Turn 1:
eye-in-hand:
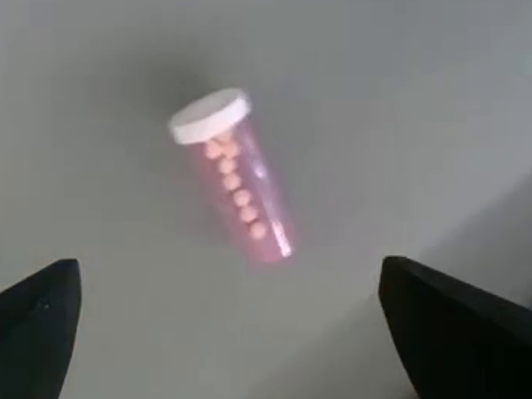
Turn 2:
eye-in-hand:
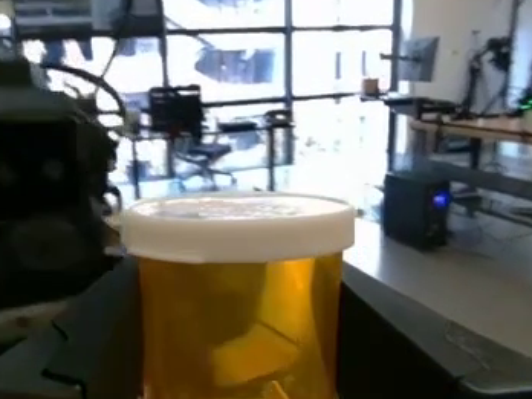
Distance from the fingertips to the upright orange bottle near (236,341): 0.028 metres.
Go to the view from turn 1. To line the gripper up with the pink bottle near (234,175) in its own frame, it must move 0.003 metres up.
